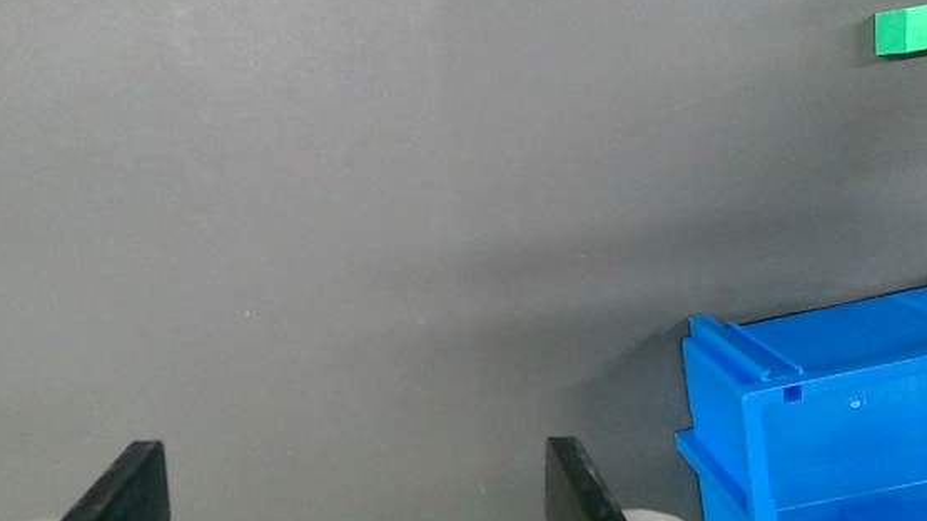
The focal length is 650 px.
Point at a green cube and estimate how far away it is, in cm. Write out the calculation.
Pixel: (902, 30)
Edges: (901, 9), (901, 57)
Size in pixels = 57 - 9 = 48 px
Physical size ≈ 3.8 cm
Distance = focal length · physical size / size in pixels = 650 · 3.8 / 48 = 51.5 cm
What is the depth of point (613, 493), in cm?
63.8
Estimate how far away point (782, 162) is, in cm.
56.9
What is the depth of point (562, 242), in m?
0.583
